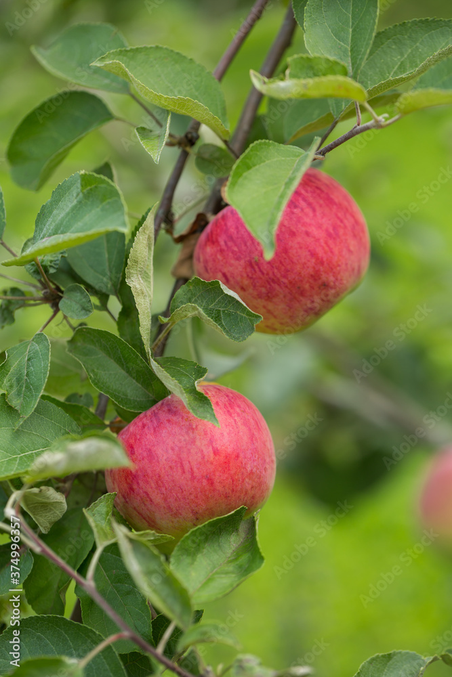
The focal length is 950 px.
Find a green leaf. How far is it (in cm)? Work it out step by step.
Pixel: (143, 276)
Opposite edges: (148, 355), (150, 211)
Apparent span = sqrt((150 - 148)**2 + (355 - 211)**2) = 144 px
Actual span ~ 6.0 cm
Distance from the camera = focal length * actual span / apparent span = 950 * 6.0 / 144 = 39.6 cm
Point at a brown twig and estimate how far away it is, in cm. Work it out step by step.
Pixel: (356, 133)
Opposite edges: (316, 152), (399, 115)
Apparent span = sqrt((399 - 316)**2 + (152 - 115)**2) = 91 px
Actual span ~ 3.6 cm
Distance from the camera = focal length * actual span / apparent span = 950 * 3.6 / 91 = 37.6 cm
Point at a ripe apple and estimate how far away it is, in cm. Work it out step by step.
Pixel: (296, 258)
Opposite edges: (202, 278), (366, 228)
Apparent span = sqrt((366 - 202)**2 + (278 - 228)**2) = 171 px
Actual span ~ 7.9 cm
Distance from the camera = focal length * actual span / apparent span = 950 * 7.9 / 171 = 43.9 cm
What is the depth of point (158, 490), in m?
0.392
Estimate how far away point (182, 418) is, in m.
0.399
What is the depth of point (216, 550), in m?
0.377
